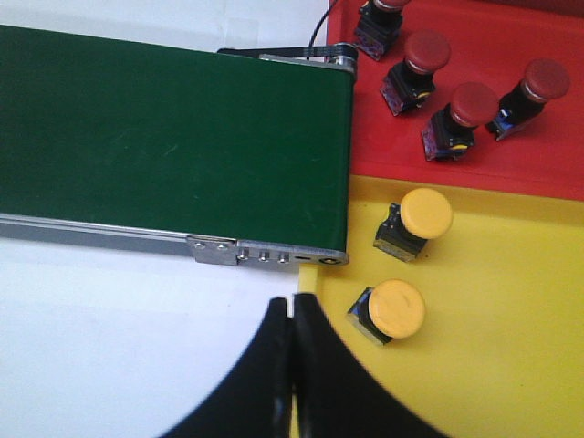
Relative to the jaws, the side-to-side position of the red tray seen at (494, 55) is 205 millimetres right.
Looking through the camera, the yellow tray seen at (511, 365) is about 361 millimetres away.
Seen from the wrist camera, the yellow tray seen at (511, 365) is offset from the fingertips by 172 millimetres right.
The red tray seen at (494, 55) has a depth from the camera of 467 millimetres.
